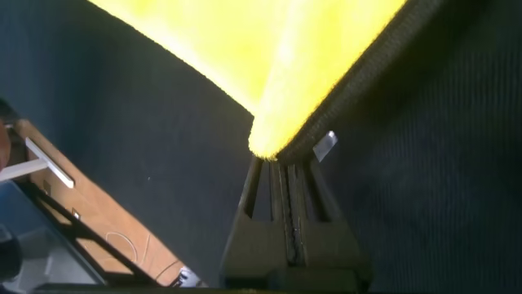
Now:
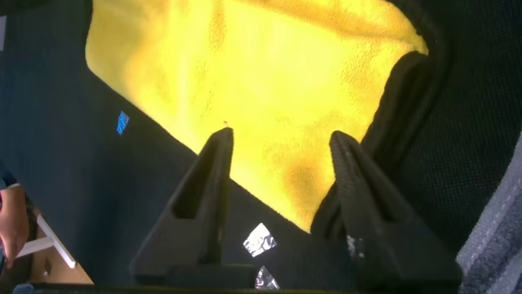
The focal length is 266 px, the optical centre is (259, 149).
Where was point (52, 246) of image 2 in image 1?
[46, 167]
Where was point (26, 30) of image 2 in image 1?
out of view
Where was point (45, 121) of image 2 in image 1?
out of view
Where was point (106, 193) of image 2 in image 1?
[78, 53]
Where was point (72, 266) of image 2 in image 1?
[70, 186]
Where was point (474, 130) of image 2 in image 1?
out of view
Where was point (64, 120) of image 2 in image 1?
out of view
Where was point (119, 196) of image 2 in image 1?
[96, 54]
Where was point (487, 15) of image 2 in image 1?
out of view
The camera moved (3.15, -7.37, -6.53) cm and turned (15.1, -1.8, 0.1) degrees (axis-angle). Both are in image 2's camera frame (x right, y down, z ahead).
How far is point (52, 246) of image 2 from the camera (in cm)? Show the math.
In image 1: (46, 167)
Lens distortion: small
Without the rotation = (46, 167) rotated by (-15.1, 1.8, -0.1) degrees = (48, 239)
Disparity in y = 239 − 246 = -7 px, too small to triangulate
Estimated depth ≈ 189.5 cm
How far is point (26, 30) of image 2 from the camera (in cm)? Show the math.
In image 1: out of view, so can't triangulate
Estimated depth ≈ 39.2 cm
